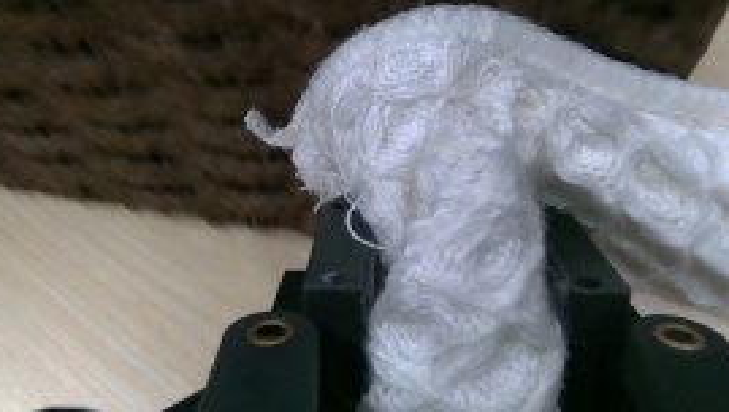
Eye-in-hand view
the surface at <662, 155> depth estimate (m):
0.082
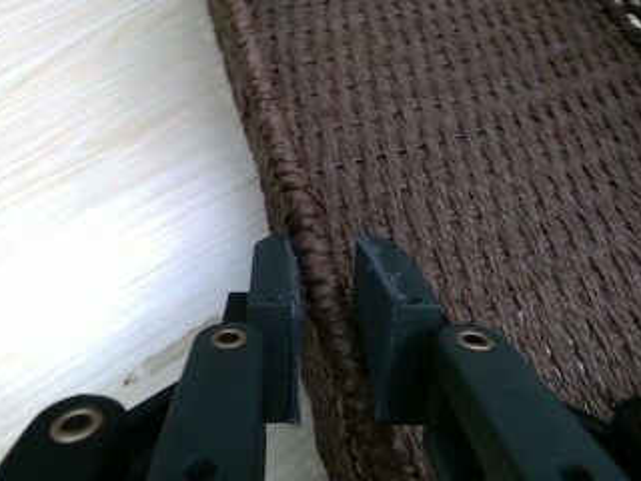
the surface at <217, 219> depth estimate (m):
0.227
